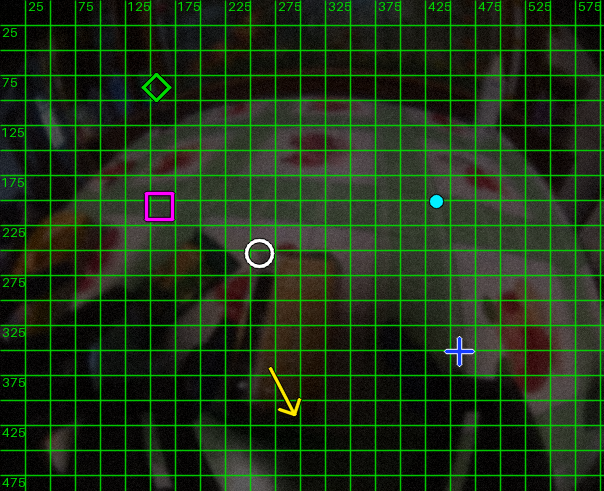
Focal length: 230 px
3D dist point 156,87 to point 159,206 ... 134 cm
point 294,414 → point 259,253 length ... 11 cm
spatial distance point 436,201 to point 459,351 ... 14 cm
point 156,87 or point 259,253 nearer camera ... point 259,253
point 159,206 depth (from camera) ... 21 cm
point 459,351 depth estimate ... 11 cm
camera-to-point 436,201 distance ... 19 cm
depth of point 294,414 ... 8 cm
